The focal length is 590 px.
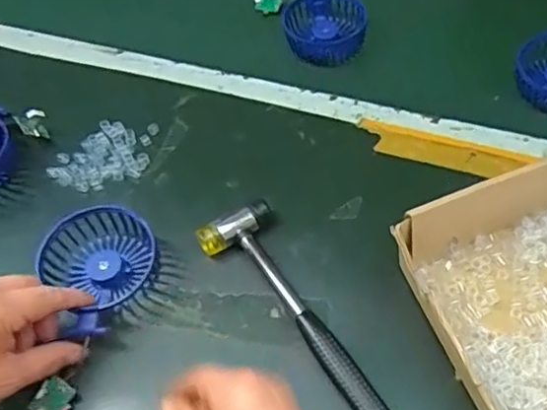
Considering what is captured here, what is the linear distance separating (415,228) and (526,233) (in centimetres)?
10.1

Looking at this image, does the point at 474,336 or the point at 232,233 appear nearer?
the point at 474,336

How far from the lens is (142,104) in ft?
1.929

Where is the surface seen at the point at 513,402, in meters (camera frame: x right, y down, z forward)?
(0.163, 0.134, 0.376)

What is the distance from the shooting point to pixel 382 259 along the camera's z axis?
0.470 meters

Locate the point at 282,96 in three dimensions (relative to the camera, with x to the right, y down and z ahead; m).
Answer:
(0.010, -0.103, 0.590)

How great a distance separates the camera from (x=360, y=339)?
44.2cm

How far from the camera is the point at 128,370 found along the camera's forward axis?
449 mm

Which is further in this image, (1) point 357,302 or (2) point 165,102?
(2) point 165,102

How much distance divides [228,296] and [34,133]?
24.1 centimetres

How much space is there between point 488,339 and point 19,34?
56.2 cm

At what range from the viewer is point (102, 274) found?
1.578 ft

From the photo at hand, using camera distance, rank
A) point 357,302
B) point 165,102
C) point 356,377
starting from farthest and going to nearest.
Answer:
point 165,102, point 357,302, point 356,377

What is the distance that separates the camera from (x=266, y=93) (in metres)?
0.595

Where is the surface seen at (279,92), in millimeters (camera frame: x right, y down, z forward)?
(8, -108, 596)

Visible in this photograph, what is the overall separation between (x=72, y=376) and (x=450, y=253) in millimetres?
299

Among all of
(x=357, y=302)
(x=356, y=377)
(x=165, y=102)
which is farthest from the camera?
(x=165, y=102)

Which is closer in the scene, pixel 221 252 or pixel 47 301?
pixel 47 301

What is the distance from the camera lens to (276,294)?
0.464m

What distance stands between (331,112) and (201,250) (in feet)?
0.623

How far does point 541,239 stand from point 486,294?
0.065m

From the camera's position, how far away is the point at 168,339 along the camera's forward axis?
18.05 inches

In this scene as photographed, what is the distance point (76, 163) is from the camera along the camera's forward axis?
1.831 ft
